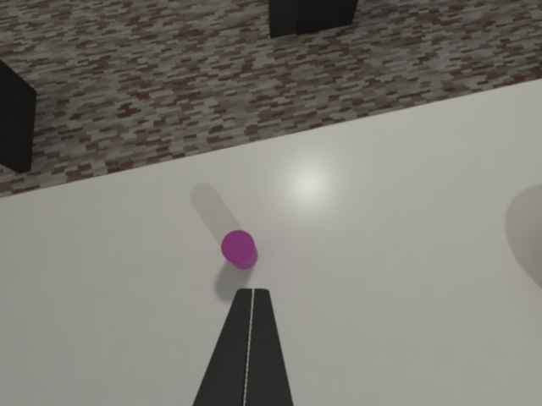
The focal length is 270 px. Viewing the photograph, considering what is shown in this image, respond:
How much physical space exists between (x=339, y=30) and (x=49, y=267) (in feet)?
5.811

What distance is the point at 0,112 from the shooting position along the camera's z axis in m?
1.170

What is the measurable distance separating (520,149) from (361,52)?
1418 millimetres

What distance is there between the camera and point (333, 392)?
0.760ft

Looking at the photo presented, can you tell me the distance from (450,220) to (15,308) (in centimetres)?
44.6

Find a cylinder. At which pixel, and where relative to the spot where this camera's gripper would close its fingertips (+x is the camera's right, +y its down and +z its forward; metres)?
(240, 249), offset (-0.018, 0.000, 0.107)

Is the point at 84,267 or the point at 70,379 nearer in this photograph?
the point at 70,379

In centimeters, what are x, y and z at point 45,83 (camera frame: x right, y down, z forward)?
(-122.0, -64.8, 145.0)

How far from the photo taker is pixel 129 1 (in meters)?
1.667

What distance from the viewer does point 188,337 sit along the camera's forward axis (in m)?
0.248

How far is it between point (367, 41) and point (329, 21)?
238 millimetres

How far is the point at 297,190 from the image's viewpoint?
0.297 meters

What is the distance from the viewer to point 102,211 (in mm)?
293

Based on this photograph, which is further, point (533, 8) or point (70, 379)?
point (533, 8)

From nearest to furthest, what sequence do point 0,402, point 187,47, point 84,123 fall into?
point 0,402, point 84,123, point 187,47

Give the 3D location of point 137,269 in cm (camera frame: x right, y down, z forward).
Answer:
(-13.5, 6.7, 27.1)

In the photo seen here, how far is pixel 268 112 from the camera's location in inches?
53.31

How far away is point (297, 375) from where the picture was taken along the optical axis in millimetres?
236
